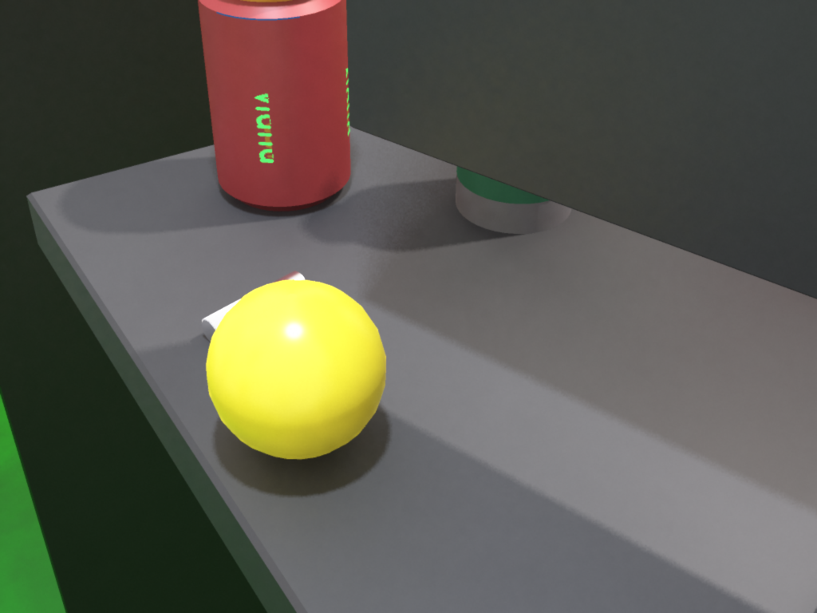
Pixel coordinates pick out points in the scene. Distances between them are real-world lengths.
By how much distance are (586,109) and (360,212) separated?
0.610ft

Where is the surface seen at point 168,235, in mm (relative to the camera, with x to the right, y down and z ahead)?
(-103, -31, 443)

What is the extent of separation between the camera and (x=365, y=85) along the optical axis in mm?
335

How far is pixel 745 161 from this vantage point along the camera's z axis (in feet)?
0.87

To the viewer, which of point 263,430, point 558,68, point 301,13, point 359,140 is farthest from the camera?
point 359,140

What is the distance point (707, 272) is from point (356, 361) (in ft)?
0.60

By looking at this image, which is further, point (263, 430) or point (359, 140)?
point (359, 140)

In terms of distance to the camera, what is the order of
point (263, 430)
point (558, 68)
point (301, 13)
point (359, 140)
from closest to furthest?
1. point (558, 68)
2. point (263, 430)
3. point (301, 13)
4. point (359, 140)

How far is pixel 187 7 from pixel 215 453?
1.638ft

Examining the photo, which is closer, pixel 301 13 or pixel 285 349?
pixel 285 349

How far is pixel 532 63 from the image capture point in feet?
0.96

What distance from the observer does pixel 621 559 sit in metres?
0.30

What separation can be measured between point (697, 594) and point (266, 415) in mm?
134

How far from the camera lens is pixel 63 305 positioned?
0.82 meters

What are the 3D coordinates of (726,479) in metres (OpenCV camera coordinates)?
(0.102, 0.055, 0.331)

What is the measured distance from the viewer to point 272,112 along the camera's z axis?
424mm

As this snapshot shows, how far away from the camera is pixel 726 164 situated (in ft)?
0.88

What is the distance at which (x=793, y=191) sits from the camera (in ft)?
0.86

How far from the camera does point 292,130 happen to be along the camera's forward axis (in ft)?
1.41

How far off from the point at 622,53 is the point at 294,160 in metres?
0.20

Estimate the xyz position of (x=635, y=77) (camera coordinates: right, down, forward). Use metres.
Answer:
(0.060, -0.061, 0.274)

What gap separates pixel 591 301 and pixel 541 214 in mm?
53
